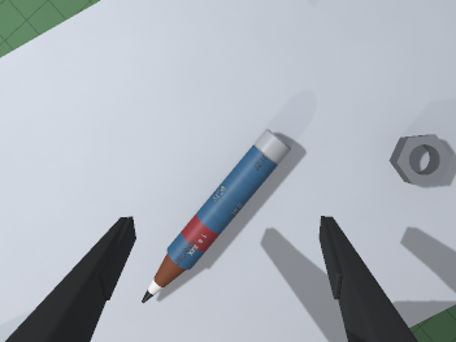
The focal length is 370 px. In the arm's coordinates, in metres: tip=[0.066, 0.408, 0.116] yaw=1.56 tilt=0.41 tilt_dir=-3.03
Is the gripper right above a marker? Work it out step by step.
Marker: at (220, 210)
Spot straight below the gripper: (239, 202)
Gap right in the picture ≈ -0.011 m
Gap up in the picture ≈ -0.004 m
Picture right, in the arm's axes = (cos(yaw), sin(yaw)) = (cos(1.56), sin(1.56)) = (0.011, 1.000)
Picture up, in the arm's axes = (-sin(yaw), cos(yaw)) = (-1.000, 0.011)
Move = gap right × picture right + gap up × picture up = -0.011 × (0.011, 1.000) + (-0.004) × (-1.000, 0.011) = (0.004, -0.011) m
Goal = tip + move = (0.066, 0.408) + (0.004, -0.011) = (0.070, 0.397) m
Length of the move = √(0.004² + (-0.011)²) = 0.012 m
Lined up (within 0.02 m)? 0.012 < 0.02, so yes
